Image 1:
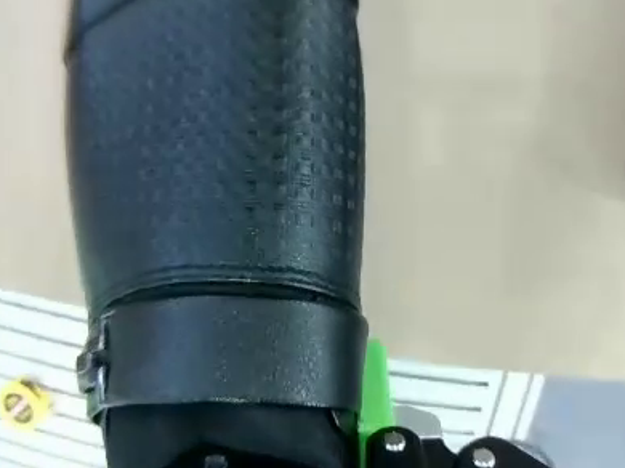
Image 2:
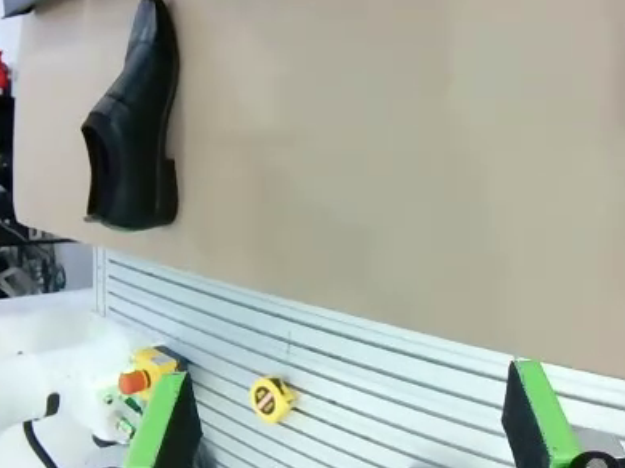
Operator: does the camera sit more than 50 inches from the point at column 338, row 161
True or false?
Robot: false
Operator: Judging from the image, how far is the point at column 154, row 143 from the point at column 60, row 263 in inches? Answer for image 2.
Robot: 108.1
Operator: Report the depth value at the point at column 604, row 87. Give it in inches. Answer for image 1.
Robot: 14.6
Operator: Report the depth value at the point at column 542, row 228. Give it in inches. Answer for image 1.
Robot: 15.6
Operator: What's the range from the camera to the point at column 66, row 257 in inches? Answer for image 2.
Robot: 117.9
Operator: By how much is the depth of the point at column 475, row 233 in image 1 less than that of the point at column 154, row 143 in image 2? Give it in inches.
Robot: 8.7
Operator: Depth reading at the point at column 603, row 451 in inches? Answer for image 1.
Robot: 56.4
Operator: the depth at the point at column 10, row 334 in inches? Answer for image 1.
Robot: 22.6
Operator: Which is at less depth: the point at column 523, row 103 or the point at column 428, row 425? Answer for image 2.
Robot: point at column 523, row 103
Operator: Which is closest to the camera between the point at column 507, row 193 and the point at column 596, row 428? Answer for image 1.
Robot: point at column 507, row 193
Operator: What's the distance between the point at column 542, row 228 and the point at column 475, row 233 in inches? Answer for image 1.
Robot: 2.0
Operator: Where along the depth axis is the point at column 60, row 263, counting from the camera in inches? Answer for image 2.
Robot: 120.3
